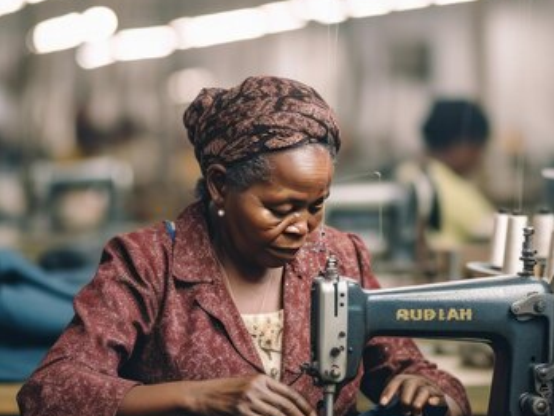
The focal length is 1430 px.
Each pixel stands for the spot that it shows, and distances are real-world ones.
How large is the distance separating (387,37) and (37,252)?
403 cm

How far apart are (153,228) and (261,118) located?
12.1 inches

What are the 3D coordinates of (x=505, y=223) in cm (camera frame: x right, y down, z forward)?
(47, 3, 296)

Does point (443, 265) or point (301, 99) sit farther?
point (443, 265)

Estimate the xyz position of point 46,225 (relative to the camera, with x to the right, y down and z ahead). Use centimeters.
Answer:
(-143, 11, 887)

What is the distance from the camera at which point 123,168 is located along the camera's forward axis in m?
9.67

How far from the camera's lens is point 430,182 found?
16.9 feet

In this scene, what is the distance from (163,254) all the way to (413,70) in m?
8.19

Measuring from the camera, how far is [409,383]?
241 cm

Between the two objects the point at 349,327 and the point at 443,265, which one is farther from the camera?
the point at 443,265

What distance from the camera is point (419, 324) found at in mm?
2301

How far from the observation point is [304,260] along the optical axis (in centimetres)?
255

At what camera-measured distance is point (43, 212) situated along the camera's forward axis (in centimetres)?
909

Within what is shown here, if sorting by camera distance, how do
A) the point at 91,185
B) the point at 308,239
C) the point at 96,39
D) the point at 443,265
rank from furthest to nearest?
the point at 96,39, the point at 91,185, the point at 443,265, the point at 308,239

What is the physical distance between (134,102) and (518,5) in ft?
9.26

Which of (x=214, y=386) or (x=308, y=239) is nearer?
(x=214, y=386)

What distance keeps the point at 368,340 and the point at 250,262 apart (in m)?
0.27

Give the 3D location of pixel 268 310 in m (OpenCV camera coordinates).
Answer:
(-0.02, 0.18, 2.50)

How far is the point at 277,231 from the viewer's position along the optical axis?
2361 millimetres

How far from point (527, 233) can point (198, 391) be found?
0.62m

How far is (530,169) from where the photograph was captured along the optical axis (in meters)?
10.1

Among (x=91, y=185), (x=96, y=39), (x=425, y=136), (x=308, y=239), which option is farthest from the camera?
(x=96, y=39)

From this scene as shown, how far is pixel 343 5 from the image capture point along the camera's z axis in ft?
31.8
